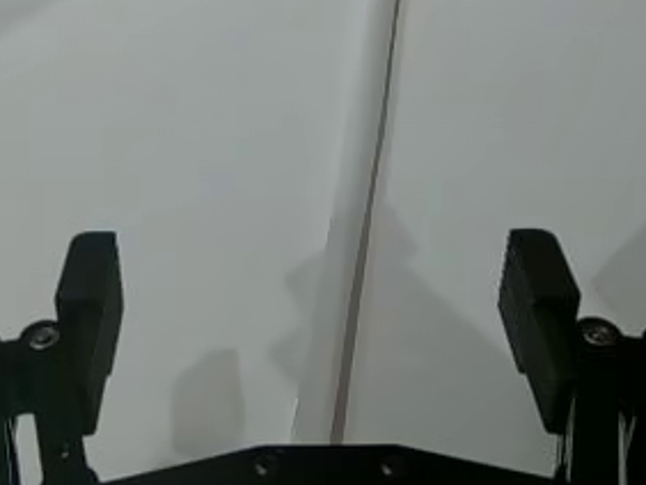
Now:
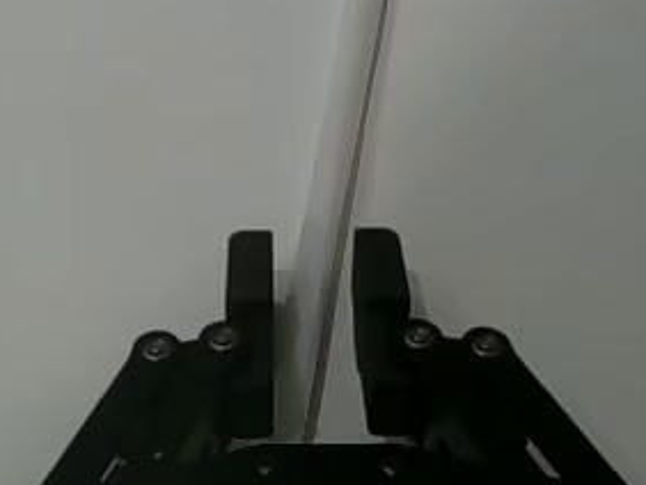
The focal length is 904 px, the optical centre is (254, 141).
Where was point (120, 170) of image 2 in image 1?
[159, 277]
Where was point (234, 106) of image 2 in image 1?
[258, 211]
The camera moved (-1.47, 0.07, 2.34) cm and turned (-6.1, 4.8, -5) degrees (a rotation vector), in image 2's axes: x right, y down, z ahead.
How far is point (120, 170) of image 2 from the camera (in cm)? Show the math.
Match in image 1: (159, 277)
Lens distortion: small
Corrected for the turn = (159, 277) rotated by (6.1, -4.8, 5) degrees = (76, 169)
Parallax in x = 76 − 120 = -44 px
Pixels from centre = 76 − 254 = -178 px
Depth = (focal length × move right − pixels from centre × move ahead) ÷ parallax = (904 × (-1.47) − (-178) × 2.34) ÷ (-44) = (-1328.88 − (-416.52)) ÷ (-44) = -912.36 ÷ (-44) = 20.7 cm
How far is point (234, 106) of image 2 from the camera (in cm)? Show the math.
Match in image 1: (258, 211)
Lens distortion: small
Corrected for the turn = (258, 211) rotated by (6.1, -4.8, 5) degrees = (180, 112)
Parallax in x = 180 − 234 = -54 px
Pixels from centre = 180 − 254 = -74 px
Depth = (focal length × move right − pixels from centre × move ahead) ÷ parallax = (904 × (-1.47) − (-74) × 2.34) ÷ (-54) = (-1328.88 − (-173.16)) ÷ (-54) = -1155.72 ÷ (-54) = 21.4 cm
